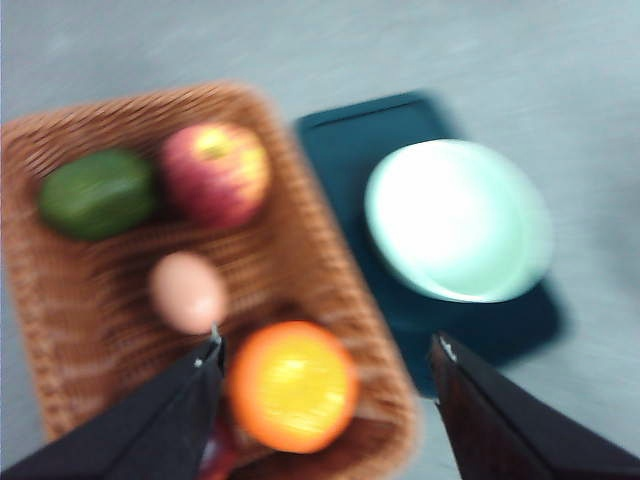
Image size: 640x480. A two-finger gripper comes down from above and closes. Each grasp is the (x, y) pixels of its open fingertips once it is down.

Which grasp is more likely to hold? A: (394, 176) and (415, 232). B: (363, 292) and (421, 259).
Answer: B

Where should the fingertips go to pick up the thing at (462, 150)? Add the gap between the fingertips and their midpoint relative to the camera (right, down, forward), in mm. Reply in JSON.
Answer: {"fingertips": [[363, 162], [425, 224]], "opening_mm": 77, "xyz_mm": [53, -40, 395]}

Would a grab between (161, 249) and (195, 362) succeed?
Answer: Yes

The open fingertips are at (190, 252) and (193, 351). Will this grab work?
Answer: Yes

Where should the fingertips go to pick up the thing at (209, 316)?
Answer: [[143, 317], [233, 285]]

